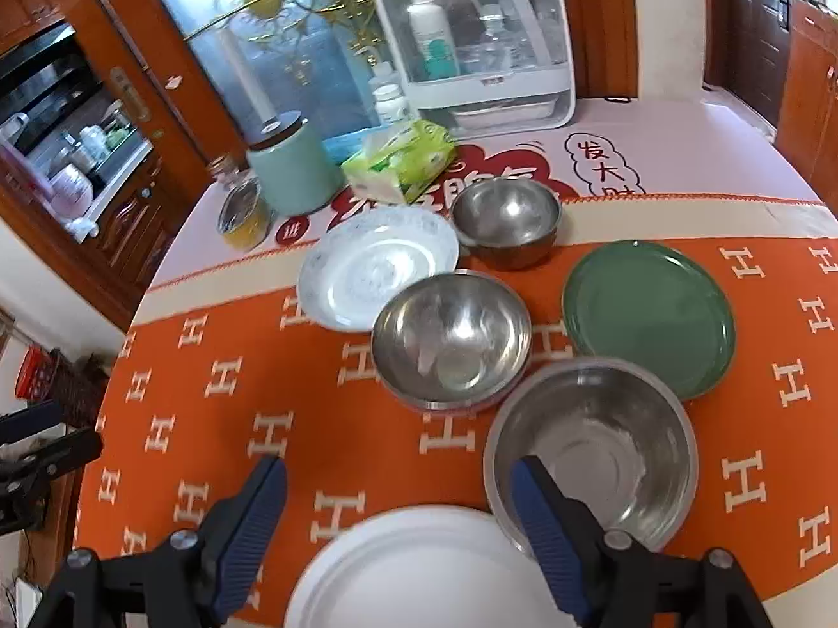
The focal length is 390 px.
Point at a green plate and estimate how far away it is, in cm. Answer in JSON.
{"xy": [638, 302], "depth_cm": 31.4}
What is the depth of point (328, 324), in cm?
38.1
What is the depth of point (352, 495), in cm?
30.9
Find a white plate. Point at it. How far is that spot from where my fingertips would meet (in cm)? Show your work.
Where the fingertips would meet: pixel (402, 465), depth ≈ 12.9 cm
White plate: pixel (364, 261), depth ≈ 43.4 cm
Ahead = object depth - fingertip depth = 43.4 - 12.9 = 30.5 cm
Right of the fingertips ≈ -4.1 cm
Down from the fingertips ≈ -14.5 cm
Straight-line distance = √(ahead² + right² + down²) = √(30.5² + (-4.1)² + (-14.5)²) = 34.0 cm
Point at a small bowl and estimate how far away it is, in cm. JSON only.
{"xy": [506, 221], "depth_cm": 37.1}
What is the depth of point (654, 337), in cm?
29.5
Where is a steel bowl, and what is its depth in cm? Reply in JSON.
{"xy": [606, 426], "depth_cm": 26.7}
